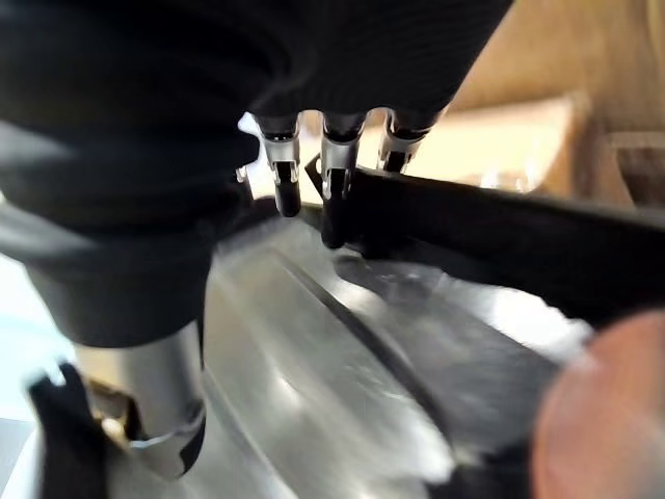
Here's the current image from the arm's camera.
the spot at x=660, y=221 vs the spot at x=74, y=423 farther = the spot at x=74, y=423
range to the spot at x=575, y=278 = 10.2 cm
the spot at x=656, y=390 distance from viewpoint = 7.6 cm
the spot at x=427, y=348 depth (from camera) = 13.1 cm
range to the spot at x=466, y=364 = 11.8 cm
the spot at x=153, y=330 range from camera = 6.0 cm
